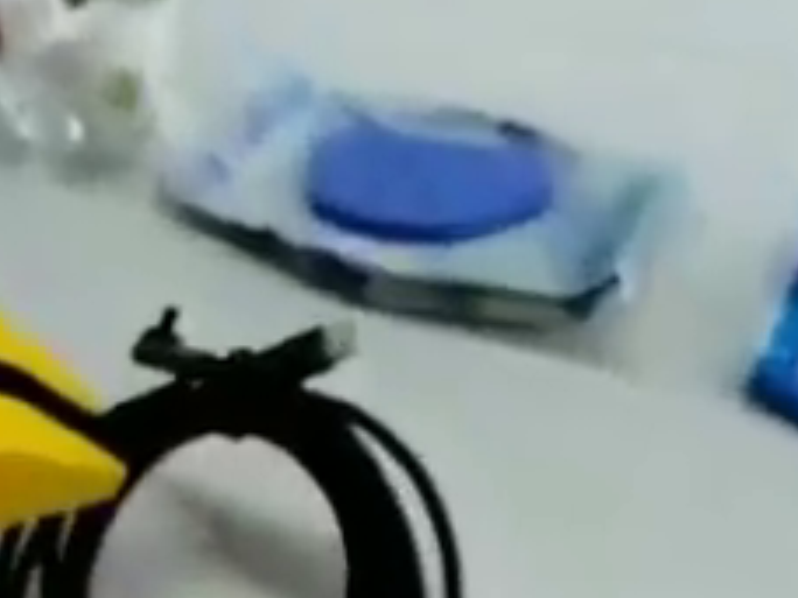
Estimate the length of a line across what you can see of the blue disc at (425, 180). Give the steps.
True size ≈ 10.3 cm
Edge pixels: (306, 180), (554, 180)
Apparent size = 554 - 306 = 248 px
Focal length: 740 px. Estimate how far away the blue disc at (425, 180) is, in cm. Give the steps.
Depth = focal length * true size / apparent size = 740 * 10.3 / 248 = 30.7 cm
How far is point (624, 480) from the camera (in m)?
0.20
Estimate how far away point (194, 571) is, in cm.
19.3
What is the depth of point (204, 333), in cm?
26.4
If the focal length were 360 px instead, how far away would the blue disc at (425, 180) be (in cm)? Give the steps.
Depth = focal length * true size / apparent size = 360 * 10.3 / 248 = 15.0 cm
